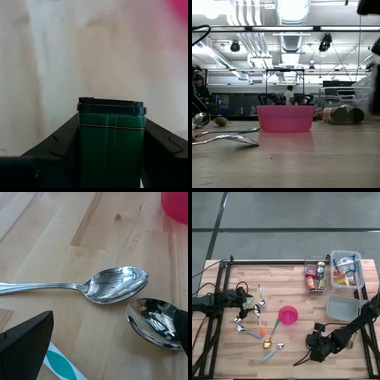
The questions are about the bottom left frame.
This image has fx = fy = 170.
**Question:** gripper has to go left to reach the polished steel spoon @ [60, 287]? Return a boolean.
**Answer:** True

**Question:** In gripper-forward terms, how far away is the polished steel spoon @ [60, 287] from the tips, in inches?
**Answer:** 2.4 in.

